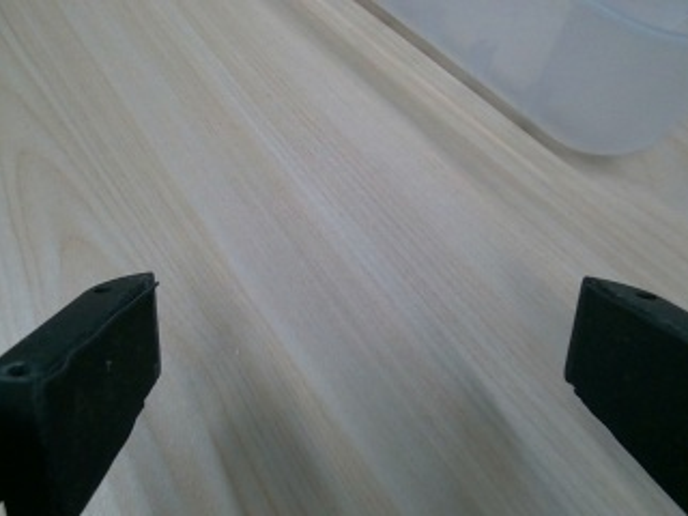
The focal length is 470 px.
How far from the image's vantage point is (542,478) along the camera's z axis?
0.112 m

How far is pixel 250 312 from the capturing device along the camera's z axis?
0.423 feet

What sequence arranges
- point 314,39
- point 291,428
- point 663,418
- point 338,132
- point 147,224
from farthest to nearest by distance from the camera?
point 314,39, point 338,132, point 147,224, point 291,428, point 663,418

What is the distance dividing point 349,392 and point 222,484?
0.122ft

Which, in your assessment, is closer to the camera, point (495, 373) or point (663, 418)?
point (663, 418)

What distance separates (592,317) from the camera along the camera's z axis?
0.283 ft

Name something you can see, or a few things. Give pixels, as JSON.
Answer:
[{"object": "clear plastic container", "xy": [603, 74]}]

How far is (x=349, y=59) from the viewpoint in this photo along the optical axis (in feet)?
0.597

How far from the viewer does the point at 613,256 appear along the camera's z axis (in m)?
0.143

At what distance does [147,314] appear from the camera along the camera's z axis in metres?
0.080

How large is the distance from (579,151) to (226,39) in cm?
13.8

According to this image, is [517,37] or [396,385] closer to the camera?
[396,385]

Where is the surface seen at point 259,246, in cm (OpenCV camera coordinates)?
(-2.6, -0.4, 14.0)

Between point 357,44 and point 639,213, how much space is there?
0.387 feet

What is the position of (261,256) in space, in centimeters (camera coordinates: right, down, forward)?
(-2.5, 0.0, 13.8)

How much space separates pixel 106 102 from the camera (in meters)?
0.167

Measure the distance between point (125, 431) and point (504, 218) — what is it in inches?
4.72

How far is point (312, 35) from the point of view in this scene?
0.189 meters
